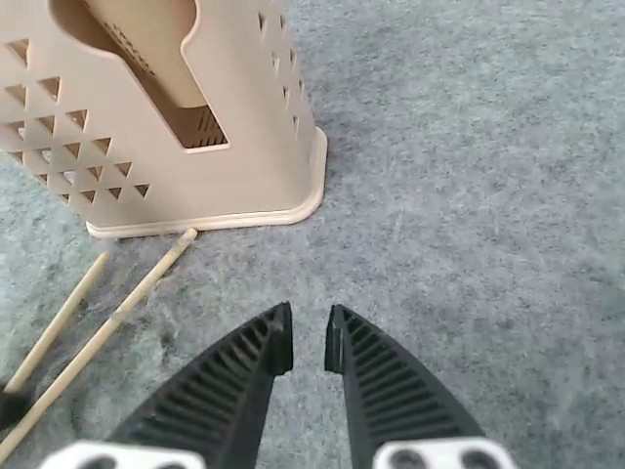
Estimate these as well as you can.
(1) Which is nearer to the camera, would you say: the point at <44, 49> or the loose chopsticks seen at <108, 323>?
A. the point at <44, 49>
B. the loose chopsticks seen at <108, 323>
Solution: A.
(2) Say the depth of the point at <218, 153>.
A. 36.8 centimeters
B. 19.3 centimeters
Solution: B.
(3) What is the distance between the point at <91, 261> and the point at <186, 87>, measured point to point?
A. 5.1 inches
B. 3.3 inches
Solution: A.
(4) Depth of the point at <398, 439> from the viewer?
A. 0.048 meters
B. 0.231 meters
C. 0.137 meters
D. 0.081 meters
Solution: D.
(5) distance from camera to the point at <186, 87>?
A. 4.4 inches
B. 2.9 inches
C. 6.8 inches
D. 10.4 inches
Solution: C.
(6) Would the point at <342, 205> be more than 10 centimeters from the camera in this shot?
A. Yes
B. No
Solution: A.
